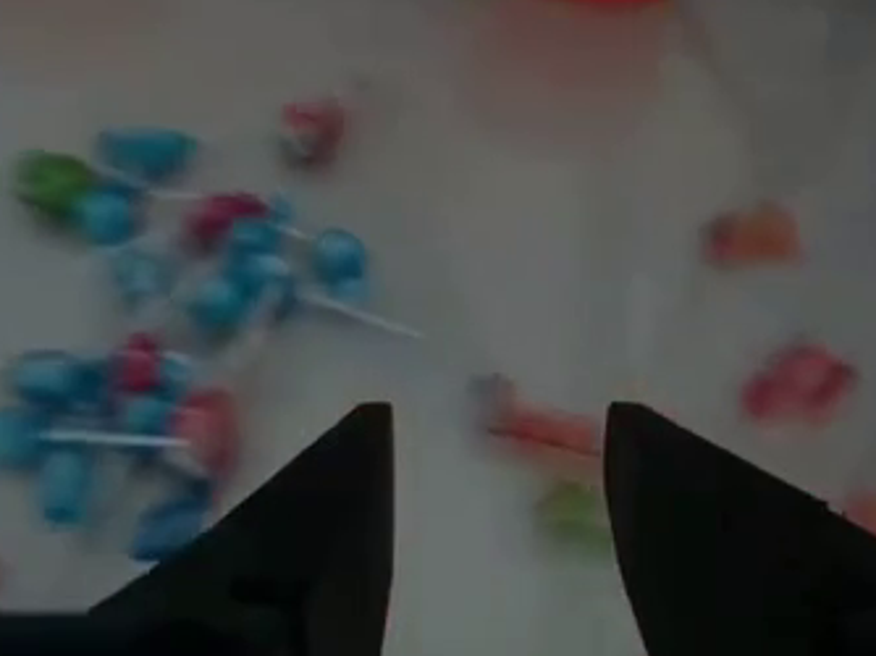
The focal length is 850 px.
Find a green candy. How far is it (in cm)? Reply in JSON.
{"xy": [51, 174], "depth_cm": 35.2}
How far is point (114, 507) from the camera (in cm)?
29.2
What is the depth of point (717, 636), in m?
0.07
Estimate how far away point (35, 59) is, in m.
0.42
